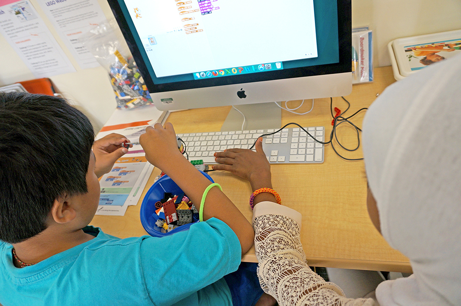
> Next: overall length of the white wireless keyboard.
402 mm.
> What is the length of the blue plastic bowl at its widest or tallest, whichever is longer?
201 mm.
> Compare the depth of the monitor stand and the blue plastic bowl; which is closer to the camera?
The blue plastic bowl.
